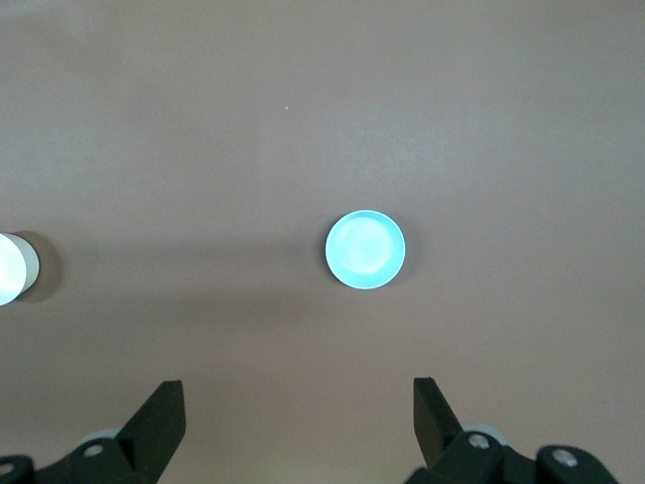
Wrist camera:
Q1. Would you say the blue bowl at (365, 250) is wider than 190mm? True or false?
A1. false

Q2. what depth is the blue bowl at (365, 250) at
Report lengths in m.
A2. 0.623

